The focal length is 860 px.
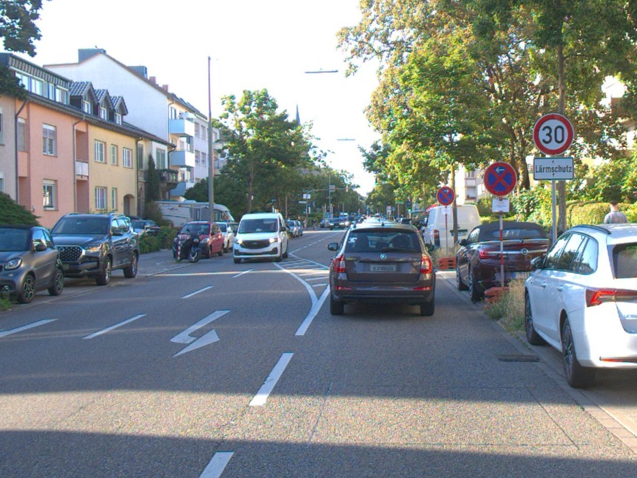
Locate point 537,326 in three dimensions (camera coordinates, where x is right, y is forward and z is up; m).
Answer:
(2.66, 10.34, -1.02)

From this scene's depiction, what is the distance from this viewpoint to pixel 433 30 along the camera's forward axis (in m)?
33.8

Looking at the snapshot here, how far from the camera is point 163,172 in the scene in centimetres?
7243

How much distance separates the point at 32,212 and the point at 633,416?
4521cm

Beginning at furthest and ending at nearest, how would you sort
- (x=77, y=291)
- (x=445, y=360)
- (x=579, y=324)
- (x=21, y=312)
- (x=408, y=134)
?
(x=408, y=134) > (x=77, y=291) > (x=21, y=312) > (x=445, y=360) > (x=579, y=324)

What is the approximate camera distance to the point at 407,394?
7.69 meters

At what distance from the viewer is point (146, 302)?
58.8ft

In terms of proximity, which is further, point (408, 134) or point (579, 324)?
point (408, 134)

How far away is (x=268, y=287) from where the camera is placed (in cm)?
1999

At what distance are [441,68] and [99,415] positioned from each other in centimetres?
2258

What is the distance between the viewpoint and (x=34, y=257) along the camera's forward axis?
61.4 ft

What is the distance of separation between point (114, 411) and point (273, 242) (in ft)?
83.9

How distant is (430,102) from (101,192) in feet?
123

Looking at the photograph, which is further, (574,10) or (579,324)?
(574,10)

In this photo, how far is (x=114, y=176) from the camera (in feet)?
207

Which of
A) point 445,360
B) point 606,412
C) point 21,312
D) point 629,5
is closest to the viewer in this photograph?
point 606,412

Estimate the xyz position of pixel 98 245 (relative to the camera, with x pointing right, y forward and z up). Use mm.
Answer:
(-5668, 22904, -145)

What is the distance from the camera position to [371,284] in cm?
1312

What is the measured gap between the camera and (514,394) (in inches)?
304

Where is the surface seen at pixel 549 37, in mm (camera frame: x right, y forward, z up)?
(3906, 14237, 3258)

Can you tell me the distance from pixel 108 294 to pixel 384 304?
31.6 ft

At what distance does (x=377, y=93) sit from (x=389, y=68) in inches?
47.0
